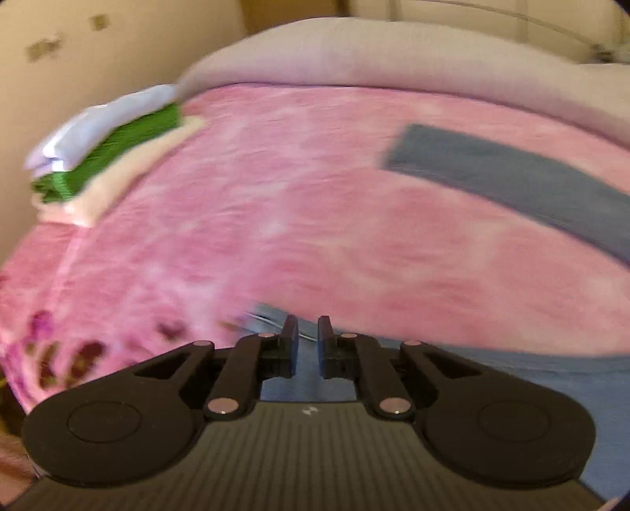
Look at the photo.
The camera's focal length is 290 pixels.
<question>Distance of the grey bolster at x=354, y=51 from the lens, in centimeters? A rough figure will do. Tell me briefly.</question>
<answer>In camera coordinates, the grey bolster at x=354, y=51 has a depth of 55 centimeters.</answer>
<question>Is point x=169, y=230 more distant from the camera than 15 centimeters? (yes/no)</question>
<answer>yes</answer>
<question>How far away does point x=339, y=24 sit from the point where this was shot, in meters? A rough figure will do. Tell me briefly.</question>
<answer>The depth of point x=339, y=24 is 0.63 meters.</answer>
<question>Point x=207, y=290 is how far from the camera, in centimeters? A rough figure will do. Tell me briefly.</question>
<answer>Seen from the camera, point x=207, y=290 lies at a depth of 26 centimeters.</answer>
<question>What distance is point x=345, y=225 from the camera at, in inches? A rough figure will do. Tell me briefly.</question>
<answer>The depth of point x=345, y=225 is 12 inches.</answer>
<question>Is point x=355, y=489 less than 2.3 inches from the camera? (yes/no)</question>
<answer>yes</answer>
